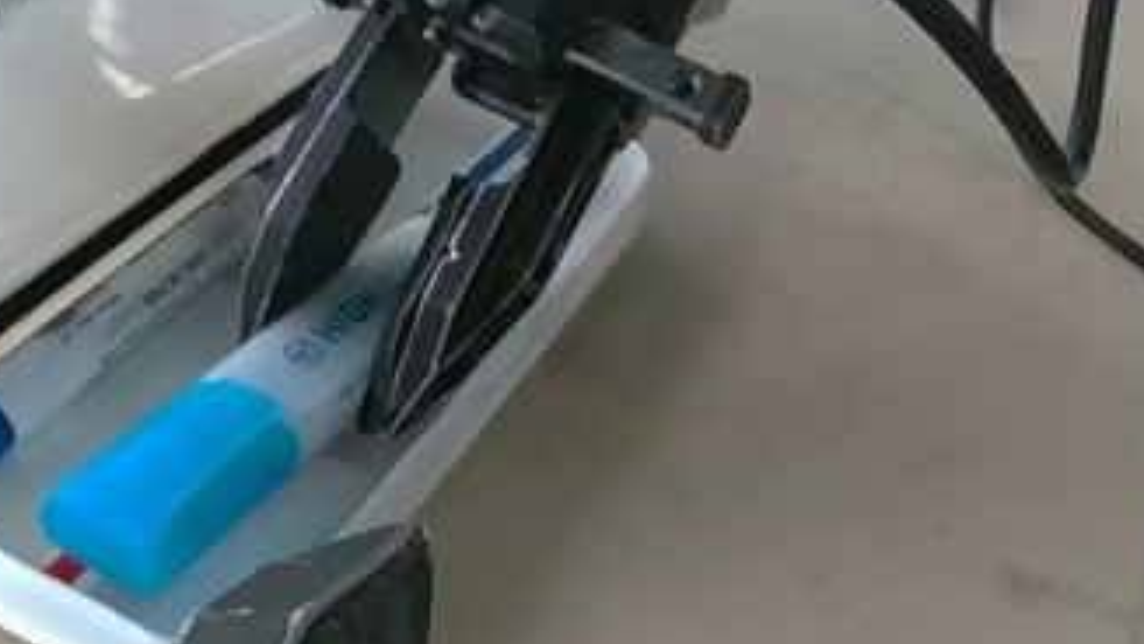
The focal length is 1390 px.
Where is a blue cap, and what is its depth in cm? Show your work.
Position in the image: (211, 453)
Endpoints: (79, 558), (277, 409)
Size in the image = √((277 - 79)² + (558 - 409)²) = 248 px
Actual size ≈ 4.2 cm
Distance = focal length × actual size / size in the image = 1390 × 4.2 / 248 = 23.5 cm
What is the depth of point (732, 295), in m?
0.343
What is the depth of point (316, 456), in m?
0.263
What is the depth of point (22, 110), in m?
0.257
